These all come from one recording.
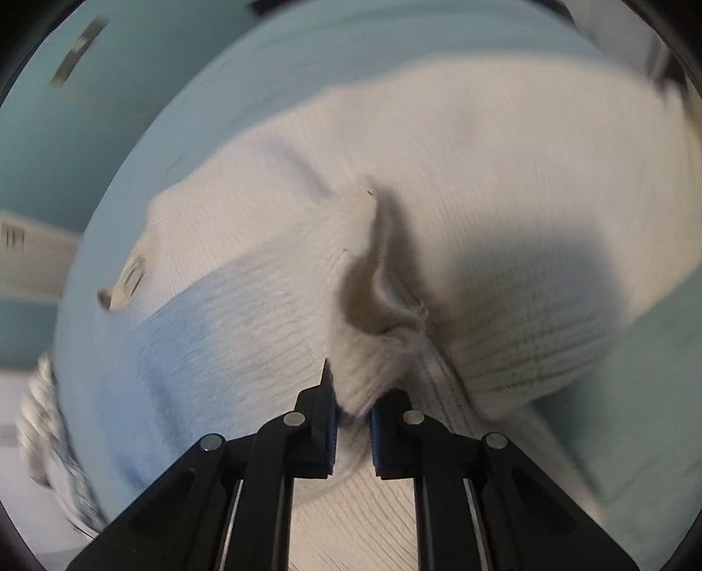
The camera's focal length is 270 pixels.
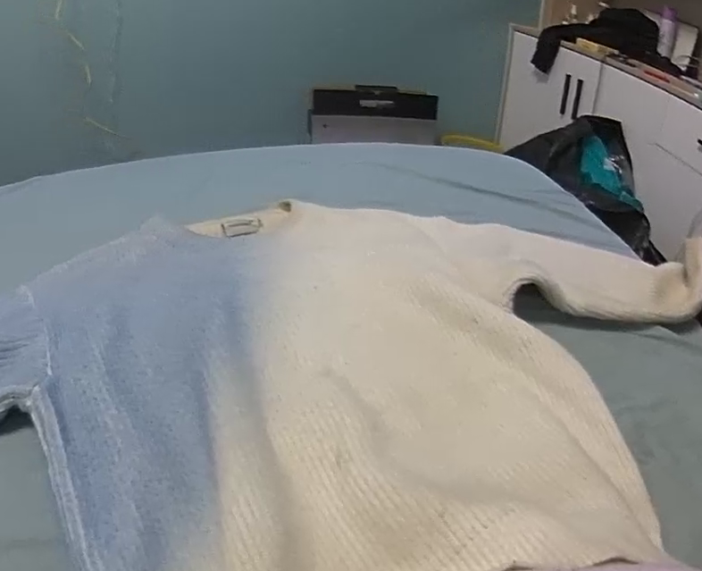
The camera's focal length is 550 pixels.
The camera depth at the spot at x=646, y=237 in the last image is 111.3 cm.
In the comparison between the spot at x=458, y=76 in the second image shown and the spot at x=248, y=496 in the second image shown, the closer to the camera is the spot at x=248, y=496 in the second image shown.
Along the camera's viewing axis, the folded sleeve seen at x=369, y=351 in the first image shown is 10.3 cm out.
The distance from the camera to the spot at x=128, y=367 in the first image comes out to 20.0 cm.
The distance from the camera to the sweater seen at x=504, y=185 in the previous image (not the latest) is 11.2 cm.
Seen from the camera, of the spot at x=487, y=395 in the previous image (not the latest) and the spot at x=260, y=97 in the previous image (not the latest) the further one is the spot at x=260, y=97 in the previous image (not the latest).
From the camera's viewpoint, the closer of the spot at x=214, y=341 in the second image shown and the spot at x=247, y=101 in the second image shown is the spot at x=214, y=341 in the second image shown.
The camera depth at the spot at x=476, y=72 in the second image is 187.3 cm.
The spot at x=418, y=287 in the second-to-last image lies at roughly 12.4 cm from the camera.
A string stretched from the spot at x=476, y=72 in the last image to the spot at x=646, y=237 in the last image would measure 101.5 cm.
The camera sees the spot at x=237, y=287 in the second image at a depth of 57.7 cm.
